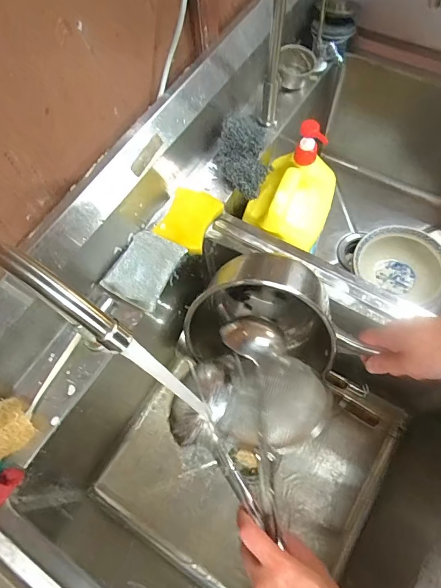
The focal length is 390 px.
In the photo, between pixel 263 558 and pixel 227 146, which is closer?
pixel 263 558

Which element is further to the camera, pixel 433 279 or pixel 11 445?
pixel 433 279

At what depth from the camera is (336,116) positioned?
911 mm

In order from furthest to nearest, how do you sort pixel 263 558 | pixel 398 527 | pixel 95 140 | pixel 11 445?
1. pixel 398 527
2. pixel 95 140
3. pixel 11 445
4. pixel 263 558

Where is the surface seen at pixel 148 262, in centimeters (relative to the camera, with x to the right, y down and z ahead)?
(-10.6, -4.6, 58.0)

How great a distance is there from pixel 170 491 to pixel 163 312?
12.86 inches

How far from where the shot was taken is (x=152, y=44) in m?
0.533

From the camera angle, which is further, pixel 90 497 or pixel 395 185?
pixel 395 185

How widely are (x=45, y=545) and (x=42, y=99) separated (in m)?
0.508

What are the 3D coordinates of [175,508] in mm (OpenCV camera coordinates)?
(-79, 379, 698)

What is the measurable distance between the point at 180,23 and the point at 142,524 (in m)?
0.806

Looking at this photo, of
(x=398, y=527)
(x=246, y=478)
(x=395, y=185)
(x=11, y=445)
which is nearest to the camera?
(x=246, y=478)

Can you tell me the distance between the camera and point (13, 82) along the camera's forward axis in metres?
0.397

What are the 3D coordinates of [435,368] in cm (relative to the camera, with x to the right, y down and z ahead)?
(22.5, 7.8, 41.2)

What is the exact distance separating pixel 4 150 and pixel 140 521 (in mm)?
626

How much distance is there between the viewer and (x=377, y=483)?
0.693 metres

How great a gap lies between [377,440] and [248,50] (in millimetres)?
713

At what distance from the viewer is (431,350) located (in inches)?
16.15

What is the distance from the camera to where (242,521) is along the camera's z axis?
1.237 feet

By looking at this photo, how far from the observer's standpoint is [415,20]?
0.714m

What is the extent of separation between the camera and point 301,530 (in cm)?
66.8

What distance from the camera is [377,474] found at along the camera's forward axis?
0.699 m

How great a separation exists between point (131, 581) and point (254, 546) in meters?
0.264
